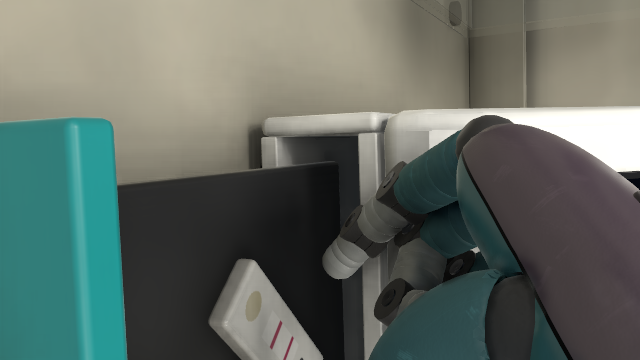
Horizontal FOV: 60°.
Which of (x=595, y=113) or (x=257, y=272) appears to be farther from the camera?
(x=595, y=113)

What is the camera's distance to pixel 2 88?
0.459ft

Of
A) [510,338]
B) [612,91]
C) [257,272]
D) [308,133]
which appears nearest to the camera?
[510,338]

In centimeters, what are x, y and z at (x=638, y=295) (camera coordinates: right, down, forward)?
(4.5, 1.6, 7.8)

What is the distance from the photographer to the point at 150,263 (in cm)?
15.0

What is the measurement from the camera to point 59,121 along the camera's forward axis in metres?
0.092

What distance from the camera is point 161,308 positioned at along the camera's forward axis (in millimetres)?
154

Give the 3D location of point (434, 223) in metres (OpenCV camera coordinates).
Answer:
(0.036, 0.014, 0.173)

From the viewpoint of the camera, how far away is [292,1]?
0.270 m

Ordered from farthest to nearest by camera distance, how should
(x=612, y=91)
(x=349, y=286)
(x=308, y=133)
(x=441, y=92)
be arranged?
(x=612, y=91) → (x=441, y=92) → (x=349, y=286) → (x=308, y=133)

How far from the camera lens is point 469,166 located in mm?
125

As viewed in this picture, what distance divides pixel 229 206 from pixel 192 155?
1.33 inches

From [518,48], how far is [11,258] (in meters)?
0.587

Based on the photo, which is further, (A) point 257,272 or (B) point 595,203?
(A) point 257,272

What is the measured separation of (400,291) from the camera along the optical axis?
0.165 metres

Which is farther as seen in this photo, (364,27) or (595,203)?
(364,27)

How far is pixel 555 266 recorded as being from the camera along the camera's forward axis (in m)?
0.090

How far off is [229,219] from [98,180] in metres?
0.088

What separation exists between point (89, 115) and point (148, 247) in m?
0.046

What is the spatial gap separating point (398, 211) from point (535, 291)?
9.1 centimetres

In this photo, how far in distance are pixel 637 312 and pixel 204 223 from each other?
0.123 metres

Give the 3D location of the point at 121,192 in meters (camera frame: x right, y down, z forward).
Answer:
(-0.051, 0.003, 0.141)

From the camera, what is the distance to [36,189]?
0.095 metres
